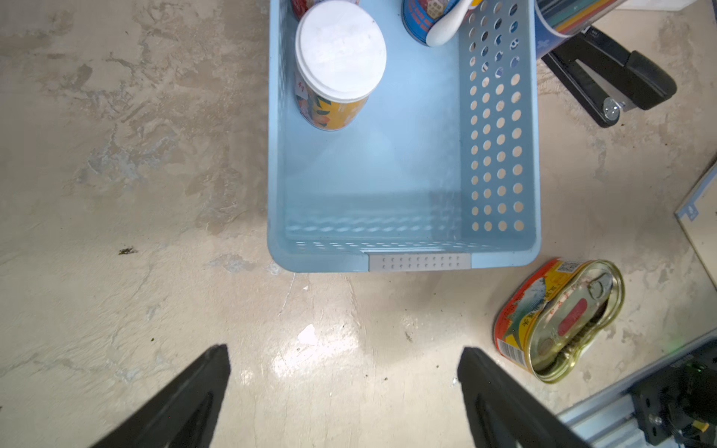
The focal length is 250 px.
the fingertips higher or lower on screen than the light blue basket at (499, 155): lower
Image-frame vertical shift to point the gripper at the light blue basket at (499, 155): up
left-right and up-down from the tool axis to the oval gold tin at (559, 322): right 21.4 cm; down 11.6 cm
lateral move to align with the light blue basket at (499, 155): right 14.3 cm
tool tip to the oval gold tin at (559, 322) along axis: 12.2 cm
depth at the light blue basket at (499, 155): 24.0 cm
